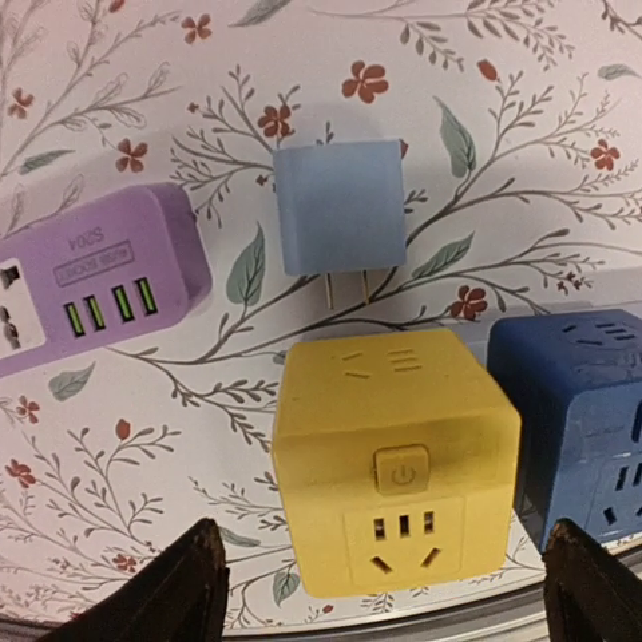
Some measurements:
(1) need distance the purple power strip at 113,270 to the yellow cube socket at 395,442
In m, please. Just the number.
Solution: 0.106
(2) width of the button at 401,467 in m? Just the number.
Solution: 0.012
(3) Which object lies further away from the lens, the yellow cube socket at 395,442 or the purple power strip at 113,270?
Solution: purple power strip
(4) From the camera, how far is the button at 401,467 in m? Just the number.
Solution: 0.100
